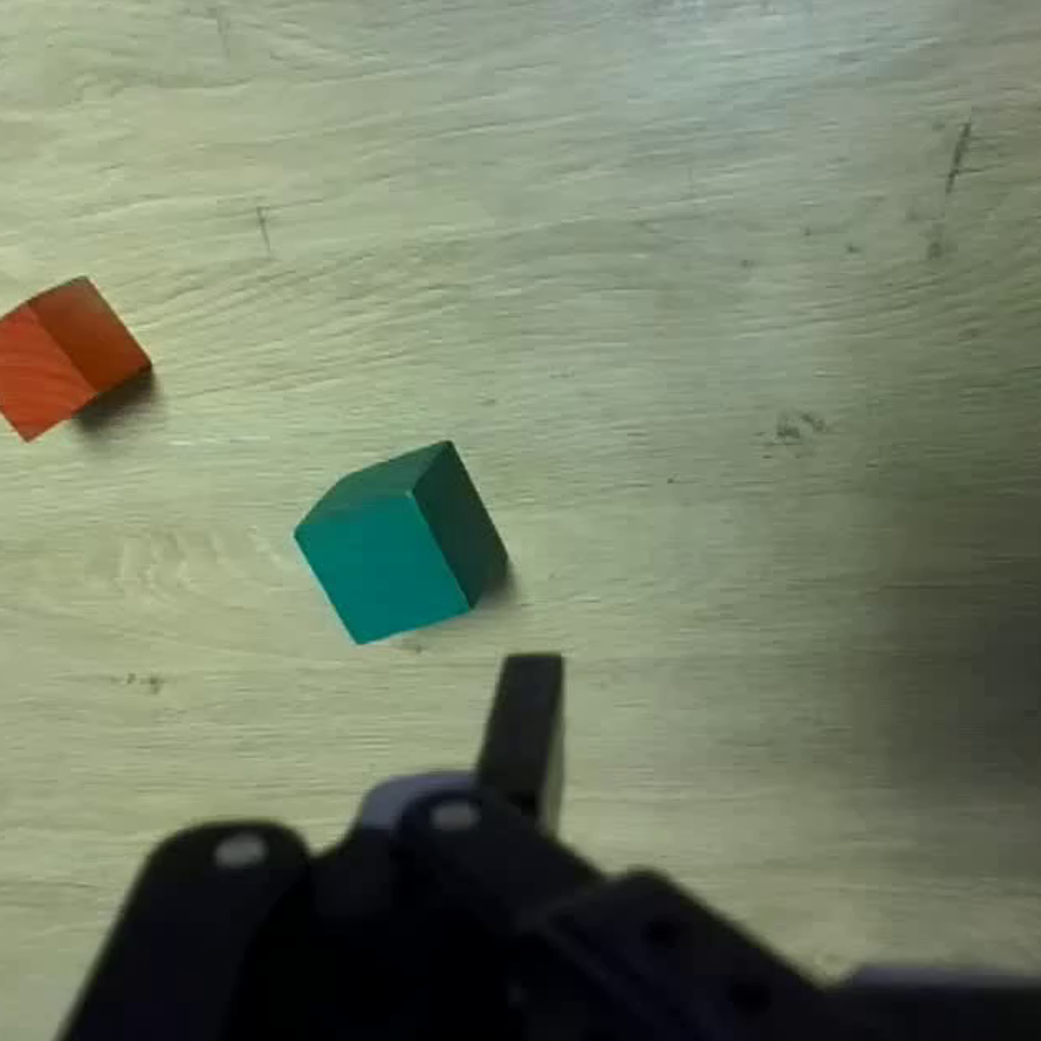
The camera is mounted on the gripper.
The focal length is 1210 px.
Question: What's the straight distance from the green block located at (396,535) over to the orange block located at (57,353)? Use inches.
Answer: I get 5.2 in.

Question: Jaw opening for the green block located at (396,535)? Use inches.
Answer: Around 2.6 in across.

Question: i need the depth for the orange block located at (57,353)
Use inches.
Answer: About 16.5 in from the camera.

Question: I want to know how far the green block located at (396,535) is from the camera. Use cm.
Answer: I'd estimate 41.9 cm.

